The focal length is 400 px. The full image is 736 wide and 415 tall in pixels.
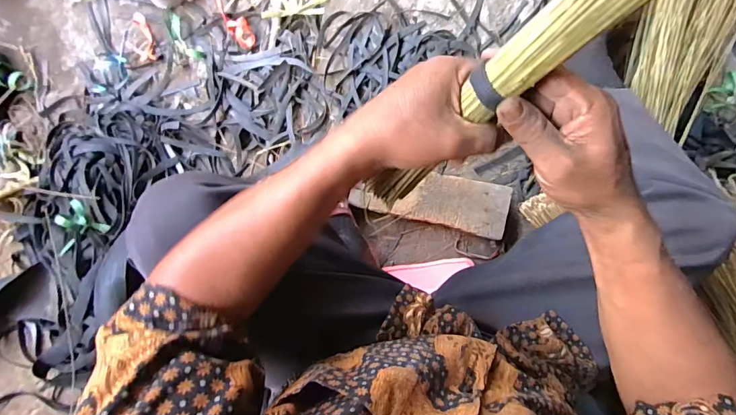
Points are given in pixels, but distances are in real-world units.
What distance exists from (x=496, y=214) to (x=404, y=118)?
0.517 meters

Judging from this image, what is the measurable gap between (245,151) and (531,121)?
70.3cm

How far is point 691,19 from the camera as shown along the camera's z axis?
764mm

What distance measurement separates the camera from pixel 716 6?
2.525ft

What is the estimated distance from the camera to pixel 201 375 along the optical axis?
275 millimetres

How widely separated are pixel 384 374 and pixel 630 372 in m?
0.223

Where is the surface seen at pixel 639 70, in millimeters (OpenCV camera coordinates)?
(525, -264, 769)

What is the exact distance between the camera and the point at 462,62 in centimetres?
30.7

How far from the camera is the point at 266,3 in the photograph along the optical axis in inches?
33.08

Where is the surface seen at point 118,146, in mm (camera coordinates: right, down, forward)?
(-505, -123, 806)

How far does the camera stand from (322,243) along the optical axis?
49.4 centimetres

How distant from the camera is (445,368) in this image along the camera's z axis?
0.358 meters

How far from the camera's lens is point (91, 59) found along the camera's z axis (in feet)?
2.859

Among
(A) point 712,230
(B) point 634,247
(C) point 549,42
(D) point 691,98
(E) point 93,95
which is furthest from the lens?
(E) point 93,95

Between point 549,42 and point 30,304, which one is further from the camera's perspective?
point 30,304

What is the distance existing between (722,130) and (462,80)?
833 millimetres

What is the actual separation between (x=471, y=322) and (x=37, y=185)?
86.7 cm

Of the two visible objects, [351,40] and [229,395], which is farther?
[351,40]

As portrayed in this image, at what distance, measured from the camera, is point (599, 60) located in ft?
2.252

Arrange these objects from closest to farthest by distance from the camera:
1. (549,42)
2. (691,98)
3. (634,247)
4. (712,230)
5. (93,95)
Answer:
(549,42) < (634,247) < (712,230) < (691,98) < (93,95)

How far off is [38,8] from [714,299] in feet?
4.817

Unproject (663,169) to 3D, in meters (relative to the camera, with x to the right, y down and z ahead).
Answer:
(0.422, -0.054, 0.567)

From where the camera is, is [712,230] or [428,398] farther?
[712,230]
